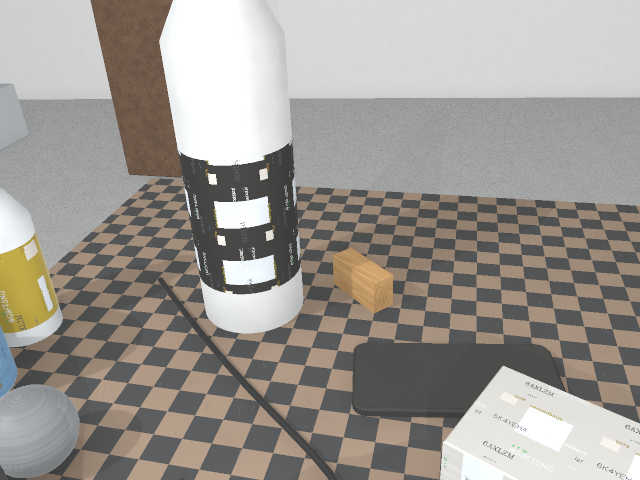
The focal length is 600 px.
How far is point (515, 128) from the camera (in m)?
3.166
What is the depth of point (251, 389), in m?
0.438
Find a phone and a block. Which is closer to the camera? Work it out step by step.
Phone: pixel (438, 375), depth ≈ 43.8 cm
Block: pixel (363, 280), depth ≈ 51.5 cm
Depths: 43.8 < 51.5
Answer: phone
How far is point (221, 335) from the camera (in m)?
0.502
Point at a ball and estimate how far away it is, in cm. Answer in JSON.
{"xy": [36, 430], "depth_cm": 35.9}
